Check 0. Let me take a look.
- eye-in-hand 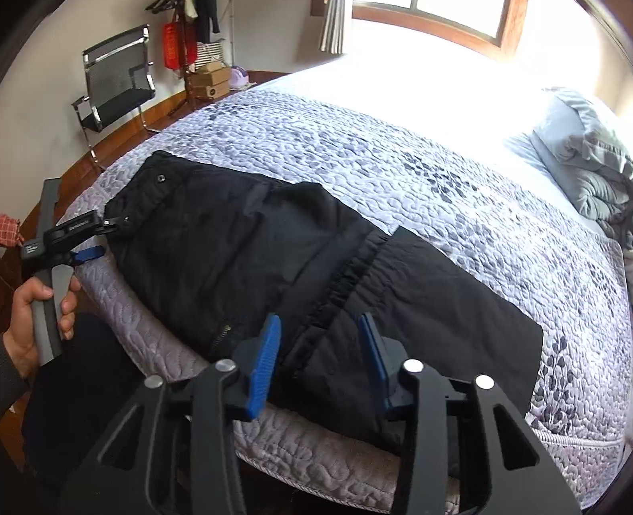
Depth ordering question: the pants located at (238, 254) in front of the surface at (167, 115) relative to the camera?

yes

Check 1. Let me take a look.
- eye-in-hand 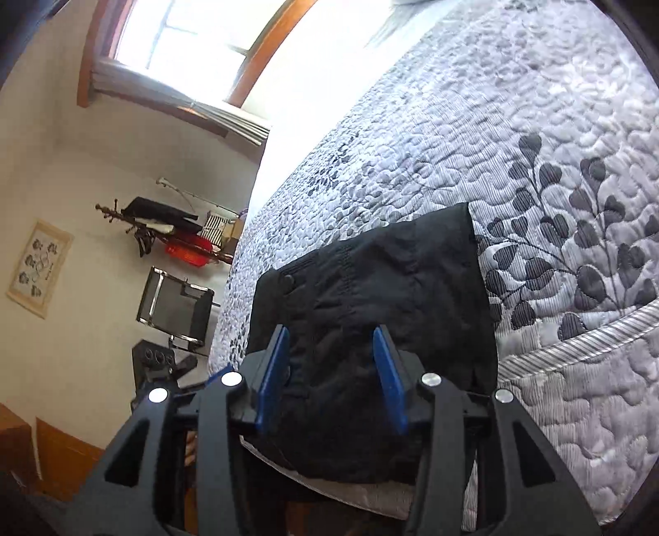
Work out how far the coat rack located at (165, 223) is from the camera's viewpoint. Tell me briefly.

Maybe 74.2 inches.

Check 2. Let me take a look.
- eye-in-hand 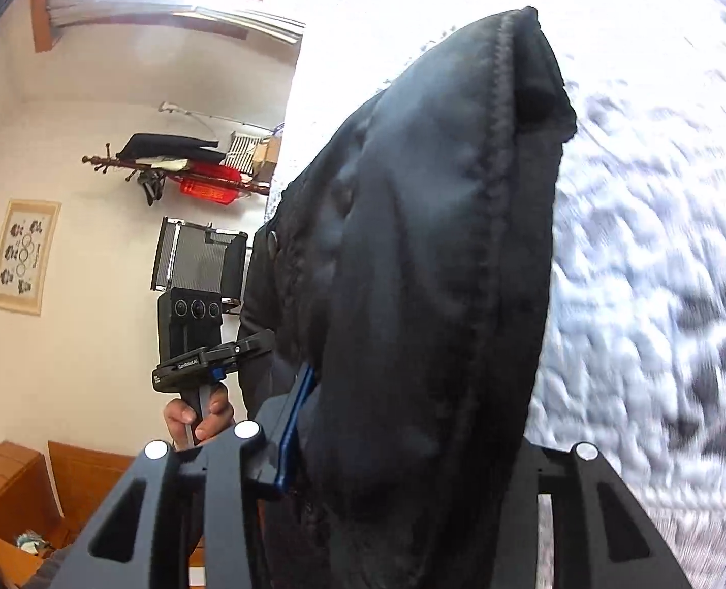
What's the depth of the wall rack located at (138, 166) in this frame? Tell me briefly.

Looks like 63.8 inches.

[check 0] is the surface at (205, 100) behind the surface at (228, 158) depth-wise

yes

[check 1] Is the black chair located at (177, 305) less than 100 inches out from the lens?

yes

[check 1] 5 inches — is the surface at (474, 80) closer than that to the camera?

no

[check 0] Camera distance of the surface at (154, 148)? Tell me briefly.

Roughly 17.7 inches from the viewpoint.

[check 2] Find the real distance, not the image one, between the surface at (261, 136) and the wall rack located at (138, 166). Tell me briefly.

About 46.5 inches, straight-line.

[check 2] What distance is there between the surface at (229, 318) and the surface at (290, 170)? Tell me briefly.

Approximately 59.7 inches.

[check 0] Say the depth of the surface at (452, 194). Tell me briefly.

Somewhere near 16.7 inches.

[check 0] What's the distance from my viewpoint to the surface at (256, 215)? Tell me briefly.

Looks like 11.0 inches.

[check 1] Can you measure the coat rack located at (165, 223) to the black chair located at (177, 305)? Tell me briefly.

Close to 30.0 inches.

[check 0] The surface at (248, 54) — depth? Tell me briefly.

72.9 inches or so.

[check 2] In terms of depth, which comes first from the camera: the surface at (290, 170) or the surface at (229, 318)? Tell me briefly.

That's the surface at (290, 170).

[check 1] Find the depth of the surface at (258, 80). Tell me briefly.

Roughly 61.3 inches from the viewpoint.

